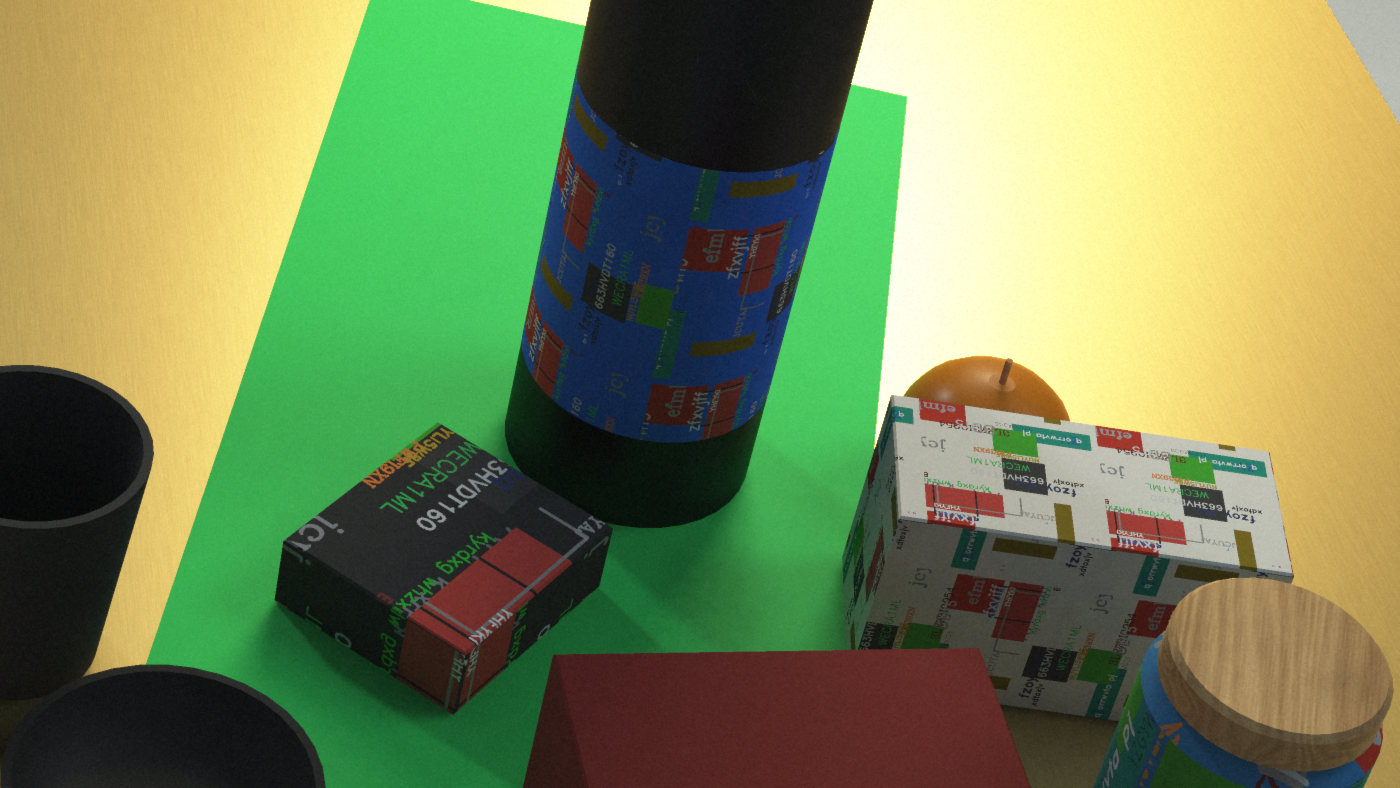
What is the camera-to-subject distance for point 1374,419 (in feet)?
4.130

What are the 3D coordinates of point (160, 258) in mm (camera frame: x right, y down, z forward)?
(-197, -49, 1193)

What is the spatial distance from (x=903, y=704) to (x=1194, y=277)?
382 mm

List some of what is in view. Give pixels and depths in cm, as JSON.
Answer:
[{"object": "jar", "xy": [1253, 695], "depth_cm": 91.6}]

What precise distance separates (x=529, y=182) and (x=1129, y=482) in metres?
0.304

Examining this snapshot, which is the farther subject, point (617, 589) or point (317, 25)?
point (317, 25)

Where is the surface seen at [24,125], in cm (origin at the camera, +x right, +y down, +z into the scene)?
(-25.6, -10.2, 123.7)

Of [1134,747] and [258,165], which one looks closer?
[1134,747]

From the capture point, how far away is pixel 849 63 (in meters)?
1.034

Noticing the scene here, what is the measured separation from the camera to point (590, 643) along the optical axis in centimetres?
108.3

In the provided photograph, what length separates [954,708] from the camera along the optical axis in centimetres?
98.2

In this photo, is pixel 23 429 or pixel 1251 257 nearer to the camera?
pixel 23 429

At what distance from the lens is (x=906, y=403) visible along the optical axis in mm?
1088

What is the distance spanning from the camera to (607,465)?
1.114 meters

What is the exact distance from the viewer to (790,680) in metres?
0.978

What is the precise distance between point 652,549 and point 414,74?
27.8 centimetres

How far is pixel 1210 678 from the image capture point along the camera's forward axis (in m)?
0.918

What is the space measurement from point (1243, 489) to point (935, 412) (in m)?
0.106
